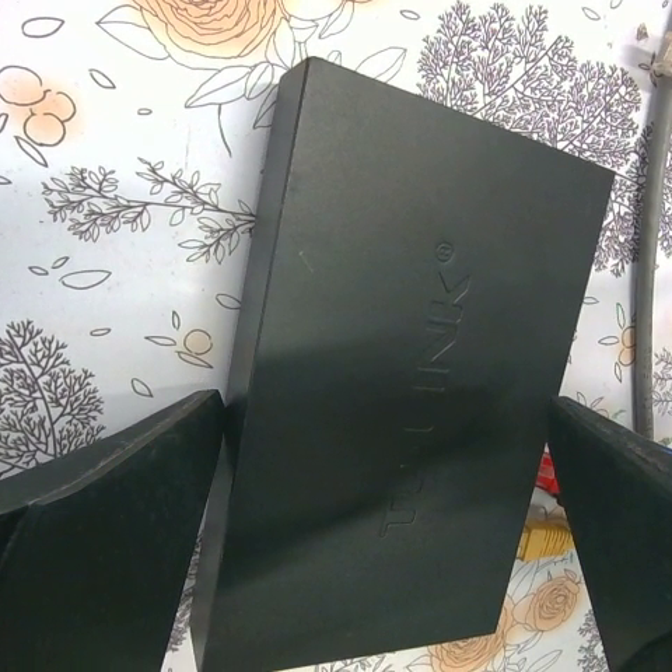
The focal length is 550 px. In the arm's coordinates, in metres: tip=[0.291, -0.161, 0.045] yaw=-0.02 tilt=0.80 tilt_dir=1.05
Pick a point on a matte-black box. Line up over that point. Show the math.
Matte-black box: pixel (423, 245)
Where the gripper would land: (384, 407)
Offset right in the picture ≈ 0.009 m
Offset up in the picture ≈ 0.043 m
Picture right, in the arm's axes = (cos(yaw), sin(yaw)) = (cos(-0.02), sin(-0.02)) = (1.000, -0.020)
Picture up, in the arm's axes = (-sin(yaw), cos(yaw)) = (0.020, 1.000)
Move = offset right × picture right + offset up × picture up = 0.009 × (1.000, -0.020) + 0.043 × (0.020, 1.000) = (0.010, 0.043) m
Goal = tip + move = (0.291, -0.161) + (0.010, 0.043) = (0.301, -0.118) m
Length of the move = √(0.010² + 0.043²) = 0.044 m
Lined up already (within 0.02 m)? 0.044 ≥ 0.02, so no
